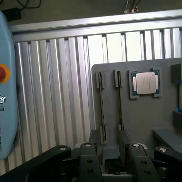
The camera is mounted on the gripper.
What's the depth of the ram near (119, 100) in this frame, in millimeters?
302 millimeters, roughly.
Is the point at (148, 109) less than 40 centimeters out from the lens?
Yes
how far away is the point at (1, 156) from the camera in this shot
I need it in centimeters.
Its depth is about 29.9 centimeters.
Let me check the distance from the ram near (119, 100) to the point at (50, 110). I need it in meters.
About 0.151 meters apart.
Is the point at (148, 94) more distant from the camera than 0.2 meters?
Yes
